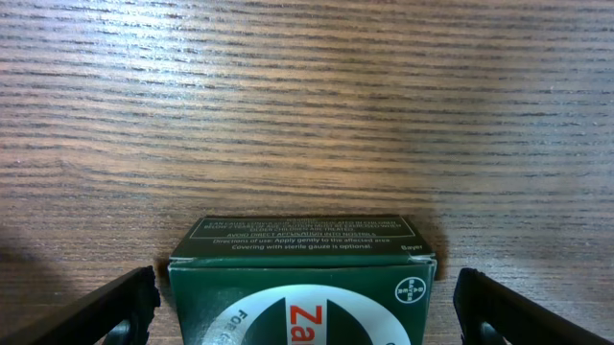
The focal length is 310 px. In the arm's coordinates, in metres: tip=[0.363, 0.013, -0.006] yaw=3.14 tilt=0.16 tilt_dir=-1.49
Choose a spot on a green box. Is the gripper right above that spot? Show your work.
Green box: pixel (314, 281)
Going straight down, the gripper lands at: (304, 283)
Offset right in the image: about 0.002 m
Offset up in the image: about 0.015 m
Image right, in the arm's axes = (cos(yaw), sin(yaw)) = (cos(3.14), sin(3.14)) = (-1.000, 0.002)
Image up, in the arm's axes = (-sin(yaw), cos(yaw)) = (-0.002, -1.000)
Move = offset right * image right + offset up * image up = 0.002 * (-1.000, 0.002) + 0.015 * (-0.002, -1.000) = (-0.002, -0.015) m
Goal = tip + move = (0.363, 0.013) + (-0.002, -0.015) = (0.361, -0.002) m
Distance to move = sqrt((-0.002)^2 + (-0.015)^2) = 0.015 m
Lined up (within 0.02 m)? 0.015 < 0.02, so yes
